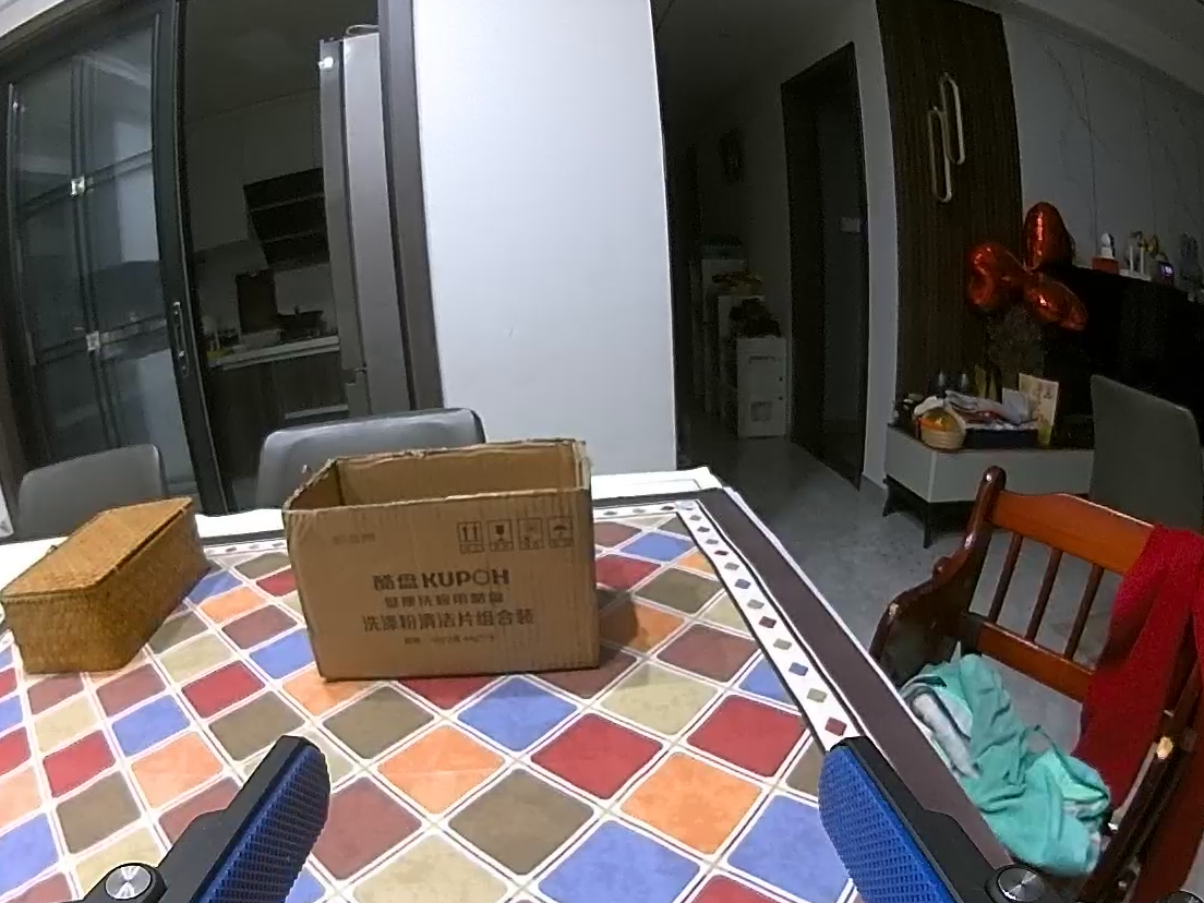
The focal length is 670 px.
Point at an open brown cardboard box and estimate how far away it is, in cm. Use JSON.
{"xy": [456, 563], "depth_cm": 47.3}
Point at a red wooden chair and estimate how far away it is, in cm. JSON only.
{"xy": [1106, 529], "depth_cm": 55.6}
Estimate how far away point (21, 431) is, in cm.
162.2
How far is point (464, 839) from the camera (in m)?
0.36
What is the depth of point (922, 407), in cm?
219.8
